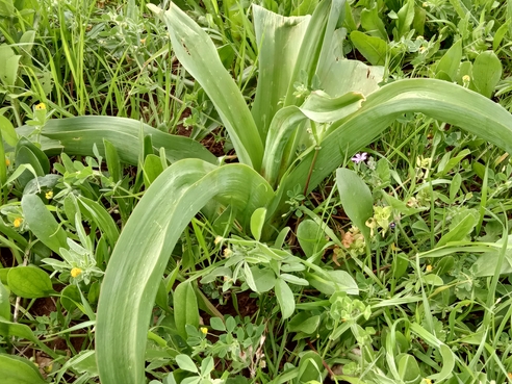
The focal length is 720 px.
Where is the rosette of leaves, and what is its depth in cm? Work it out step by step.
Location: (267, 163)
Edge pixels: (101, 288), (442, 80)
Apparent span = √((442 − 101)² + (288 − 80)²) = 399 px
True span ≈ 34.4 cm
Depth = focal length × true span ÷ apparent span = 720 × 34.4 ÷ 399 = 62.1 cm
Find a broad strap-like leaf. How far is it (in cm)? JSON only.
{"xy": [444, 112], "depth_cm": 59.0}
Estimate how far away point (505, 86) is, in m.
0.76
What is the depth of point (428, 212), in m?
0.70
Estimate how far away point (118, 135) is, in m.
0.66
